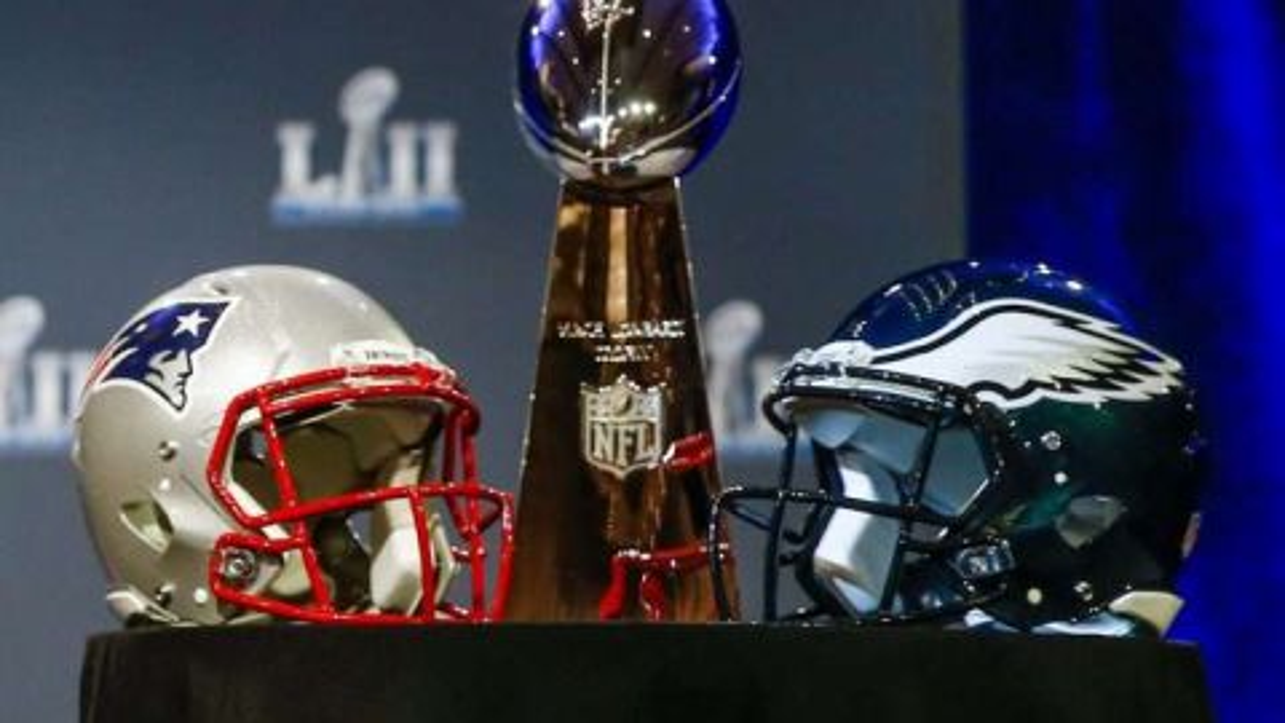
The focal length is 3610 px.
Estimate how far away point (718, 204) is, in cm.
371.3
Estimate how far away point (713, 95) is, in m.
2.697
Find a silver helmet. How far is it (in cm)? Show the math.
Position in the image: (282, 464)
Endpoints: (84, 389), (507, 544)
Size in pixels = sqrt((507 - 84)**2 + (544 - 389)**2) = 451 px
Real size ~ 33.2 cm
Distance from the camera = focal length * real size / size in pixels = 3610 * 33.2 / 451 = 265.7 cm
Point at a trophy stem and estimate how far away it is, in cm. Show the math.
Position in the image: (617, 421)
Endpoints: (595, 614), (633, 196)
Size in pixels = sqrt((633 - 595)**2 + (614 - 196)**2) = 420 px
Real size ~ 31.6 cm
Distance from the camera = focal length * real size / size in pixels = 3610 * 31.6 / 420 = 271.6 cm
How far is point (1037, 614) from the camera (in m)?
2.524
